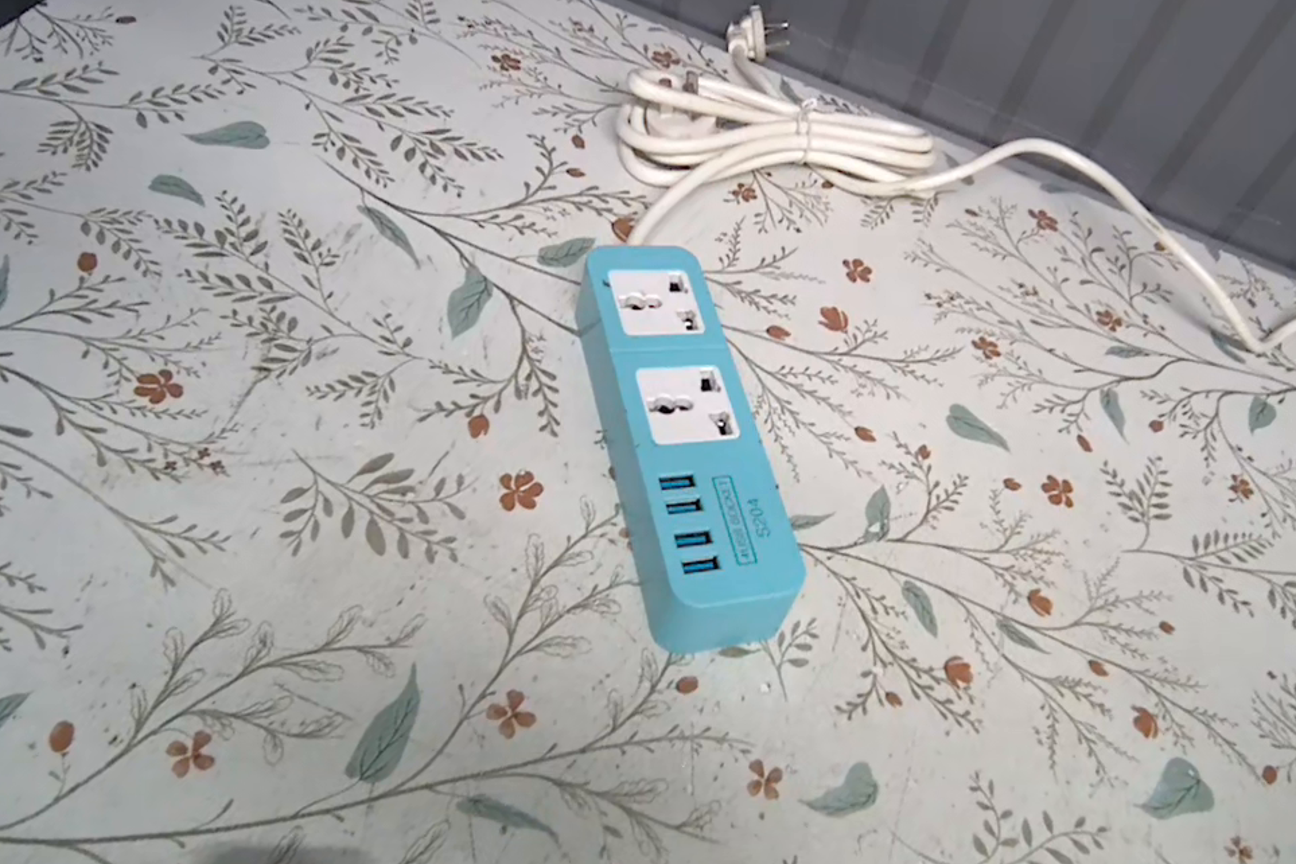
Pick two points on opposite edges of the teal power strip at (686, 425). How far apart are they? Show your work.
Physical size ≈ 16.0 cm
Edge pixels: (643, 247), (739, 645)
Size in the image = √((739 − 643)² + (645 − 247)²) = 409 px
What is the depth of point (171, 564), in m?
0.283
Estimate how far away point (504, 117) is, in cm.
45.5
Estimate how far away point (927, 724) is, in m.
0.323
